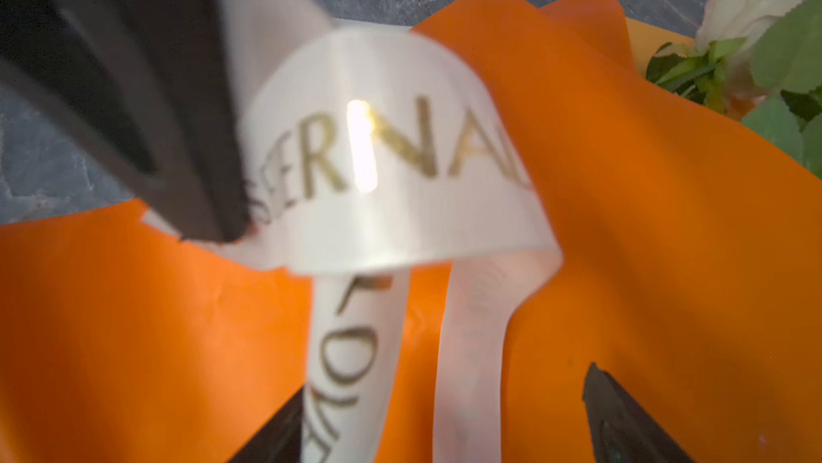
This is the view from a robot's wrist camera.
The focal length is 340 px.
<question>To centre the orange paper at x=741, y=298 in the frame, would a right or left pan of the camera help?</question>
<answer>Right</answer>
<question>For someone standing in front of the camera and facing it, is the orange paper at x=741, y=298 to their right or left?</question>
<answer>Left</answer>
